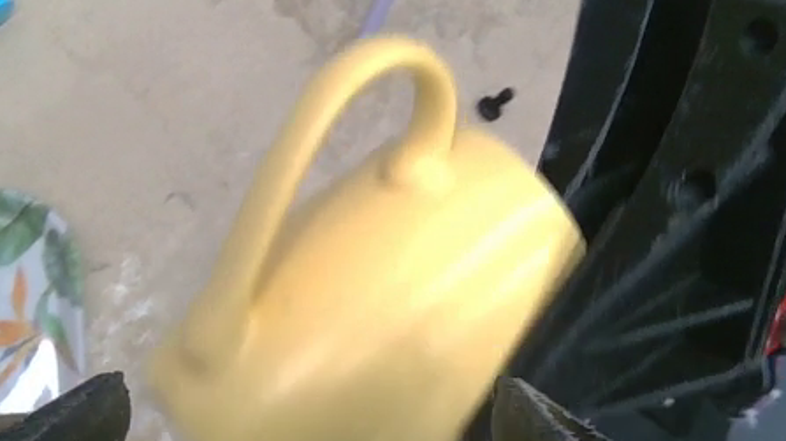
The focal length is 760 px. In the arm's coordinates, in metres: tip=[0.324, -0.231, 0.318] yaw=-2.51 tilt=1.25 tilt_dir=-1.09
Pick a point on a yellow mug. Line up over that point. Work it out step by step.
Yellow mug: at (368, 354)
Where the gripper would land: (259, 418)
Offset right in the image ~ 0.020 m
Offset up in the image ~ 0.014 m
Image right, in the arm's axes = (cos(yaw), sin(yaw)) = (cos(-2.51), sin(-2.51)) = (-0.807, -0.590)
Image up, in the arm's axes = (-sin(yaw), cos(yaw)) = (0.590, -0.807)
Move = offset right * image right + offset up * image up = 0.020 * (-0.807, -0.590) + 0.014 * (0.590, -0.807) = (-0.008, -0.023) m
New position = tip + move = (0.324, -0.231) + (-0.008, -0.023) = (0.316, -0.254) m
Length of the move = sqrt((-0.008)**2 + (-0.023)**2) = 0.024 m
Already lined up (within 0.02 m)? 0.024 >= 0.02, so no
